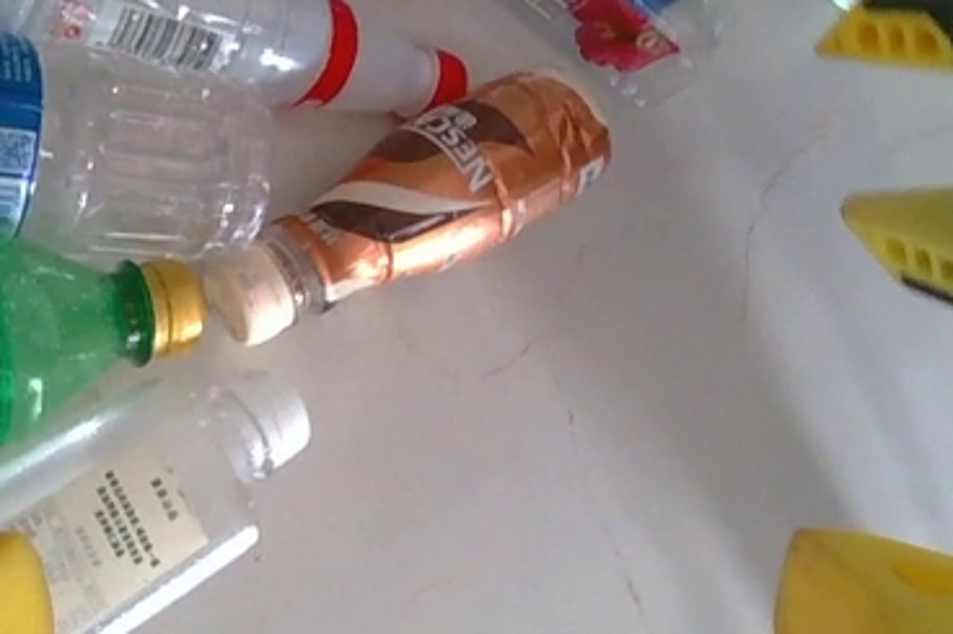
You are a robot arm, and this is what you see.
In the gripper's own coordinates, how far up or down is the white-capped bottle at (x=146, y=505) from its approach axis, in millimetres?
down: 114
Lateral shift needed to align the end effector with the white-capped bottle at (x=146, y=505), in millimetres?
left: 68
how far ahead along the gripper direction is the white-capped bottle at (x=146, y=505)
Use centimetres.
13.6
